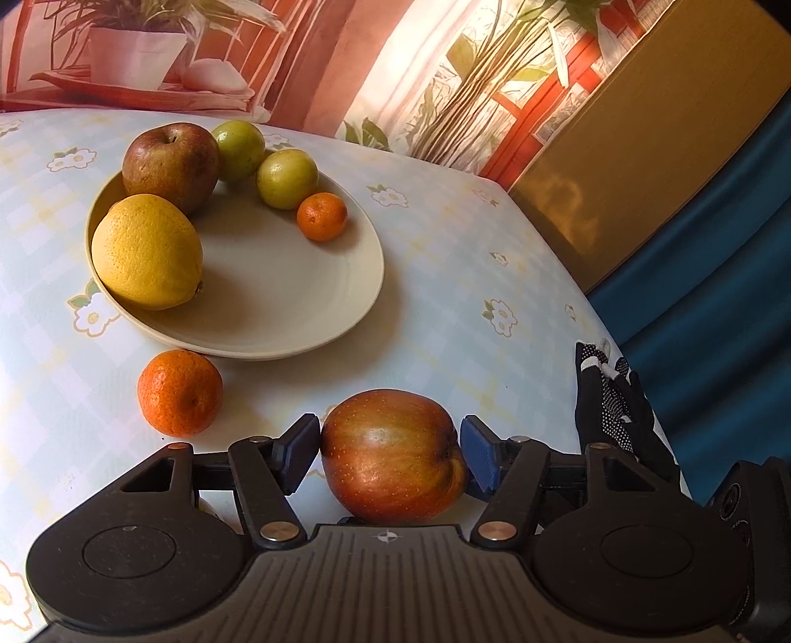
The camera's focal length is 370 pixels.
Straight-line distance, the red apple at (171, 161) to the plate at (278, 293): eleven centimetres.
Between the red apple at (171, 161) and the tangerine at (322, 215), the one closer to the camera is the red apple.
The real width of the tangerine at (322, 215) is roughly four centimetres.
